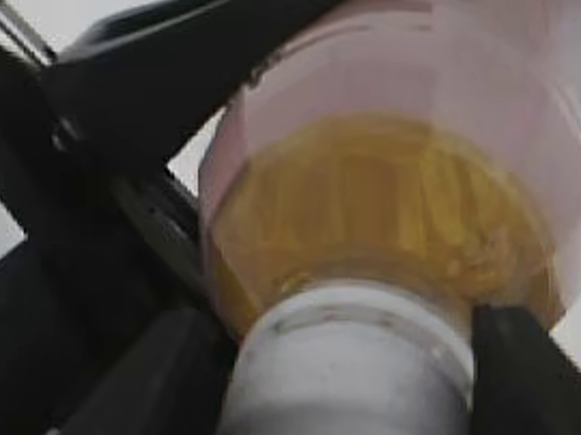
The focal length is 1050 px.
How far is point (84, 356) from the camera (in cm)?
18.0
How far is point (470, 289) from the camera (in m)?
0.126
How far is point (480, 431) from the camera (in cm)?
10.7
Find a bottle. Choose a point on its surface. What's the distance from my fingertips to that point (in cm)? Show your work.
Where the fingertips would meet: at (345, 389), depth ≈ 12.1 cm
Bottle: at (401, 173), depth ≈ 12.5 cm
Forward = object depth − fingertip depth = 12.5 − 12.1 = 0.4 cm
Right of the fingertips ≈ 0.7 cm
Down from the fingertips ≈ -2.5 cm
Total distance = √(forward² + right² + down²) = √(0.4² + 0.7² + (-2.5)²) = 2.6 cm
